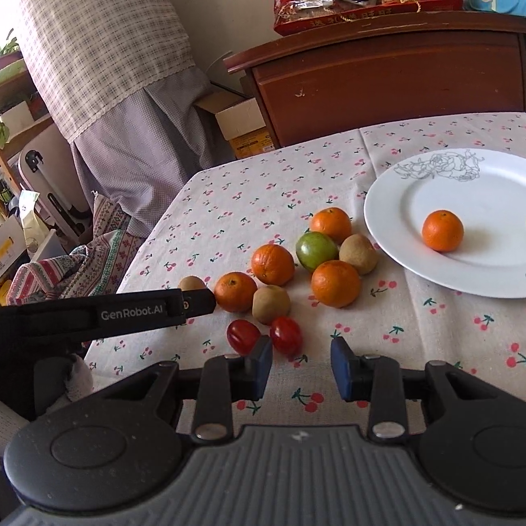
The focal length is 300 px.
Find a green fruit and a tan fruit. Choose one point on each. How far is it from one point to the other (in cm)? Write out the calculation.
Green fruit: at (315, 249), depth ~ 21.1 cm
Tan fruit: at (358, 253), depth ~ 20.0 cm
Gap across the image ~ 2.8 cm
Depth gap = 21.1 - 20.0 = 1.1 cm
Total distance = sqrt(gap across the image**2 + depth gap**2) = sqrt(2.8**2 + 1.1**2) = 3.0 cm
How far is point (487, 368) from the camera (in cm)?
13.1
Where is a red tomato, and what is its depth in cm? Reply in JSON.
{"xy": [243, 333], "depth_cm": 18.4}
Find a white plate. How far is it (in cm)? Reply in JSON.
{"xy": [491, 189], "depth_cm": 22.7}
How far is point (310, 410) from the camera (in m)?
0.149
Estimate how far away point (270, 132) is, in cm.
47.1
